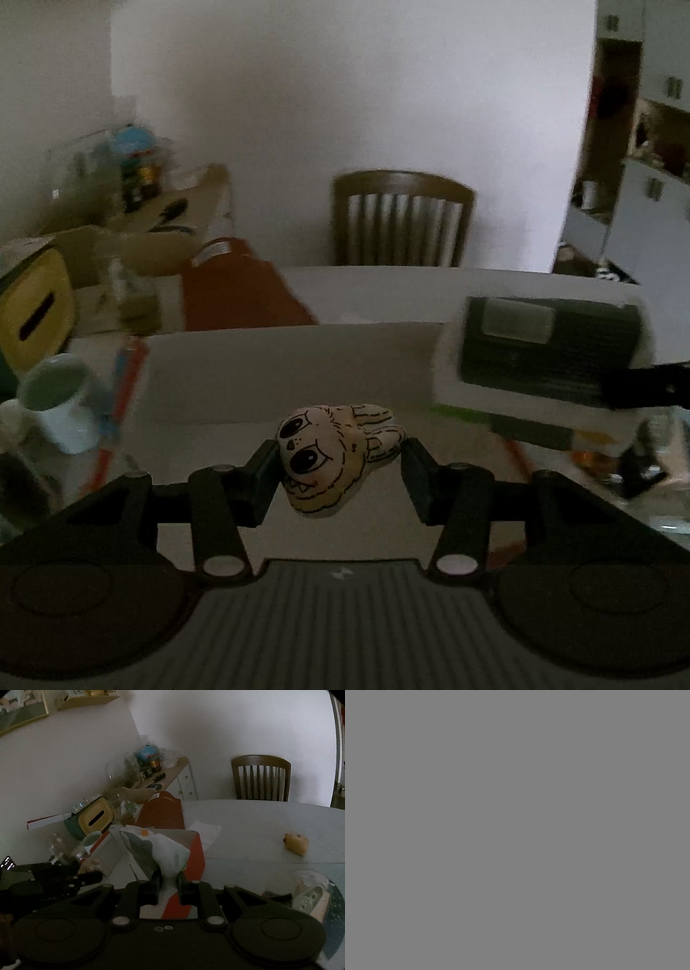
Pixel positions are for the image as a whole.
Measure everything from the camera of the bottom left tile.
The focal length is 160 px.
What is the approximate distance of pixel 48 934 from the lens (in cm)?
3.6

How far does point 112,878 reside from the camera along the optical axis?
424mm

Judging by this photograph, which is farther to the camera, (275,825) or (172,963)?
(275,825)

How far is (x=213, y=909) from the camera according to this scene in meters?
0.064

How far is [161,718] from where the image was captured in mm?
925

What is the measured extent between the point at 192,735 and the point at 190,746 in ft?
0.279

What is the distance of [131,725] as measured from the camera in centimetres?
96.9

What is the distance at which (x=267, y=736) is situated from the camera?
0.750 meters

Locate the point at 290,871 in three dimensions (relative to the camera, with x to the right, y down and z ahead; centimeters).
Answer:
(27.3, 7.9, 27.5)

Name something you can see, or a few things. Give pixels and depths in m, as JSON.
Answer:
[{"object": "printed bag", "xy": [159, 853], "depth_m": 0.119}, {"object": "table", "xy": [247, 823], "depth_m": 0.437}]

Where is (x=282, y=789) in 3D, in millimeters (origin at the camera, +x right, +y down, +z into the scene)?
(790, -326, 871)

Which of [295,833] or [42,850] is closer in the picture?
[295,833]

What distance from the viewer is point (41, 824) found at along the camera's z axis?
0.447 m

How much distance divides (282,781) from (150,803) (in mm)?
919

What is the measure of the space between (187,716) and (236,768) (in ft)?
1.639

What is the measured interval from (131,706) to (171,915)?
4.375ft

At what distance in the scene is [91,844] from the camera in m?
0.508
